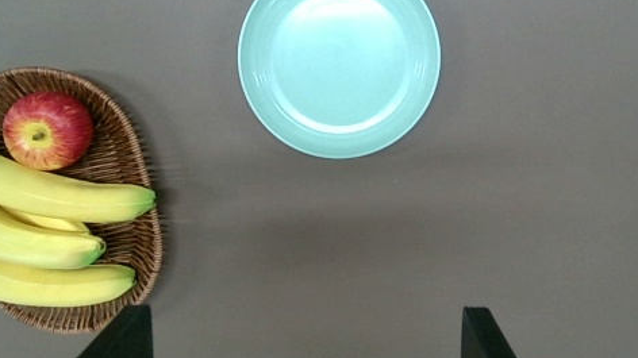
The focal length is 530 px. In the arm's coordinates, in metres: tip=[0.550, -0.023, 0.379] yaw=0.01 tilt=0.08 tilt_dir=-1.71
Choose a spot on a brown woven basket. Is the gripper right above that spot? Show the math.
Brown woven basket: pixel (127, 154)
Spot straight below the gripper: (336, 118)
Offset right in the picture ≈ -0.210 m
Offset up in the picture ≈ -0.030 m
Picture right, in the arm's axes = (cos(yaw), sin(yaw)) = (cos(0.01), sin(0.01)) = (1.000, 0.010)
Picture up, in the arm's axes = (-sin(yaw), cos(yaw)) = (-0.010, 1.000)
Move = offset right * picture right + offset up * picture up = -0.210 * (1.000, 0.010) + (-0.030) * (-0.010, 1.000) = (-0.210, -0.032) m
Target = tip + move = (0.550, -0.023) + (-0.210, -0.032) = (0.340, -0.055) m
Length of the move = sqrt((-0.210)^2 + (-0.032)^2) = 0.212 m
Lined up (within 0.02 m)? 0.212 >= 0.02, so no
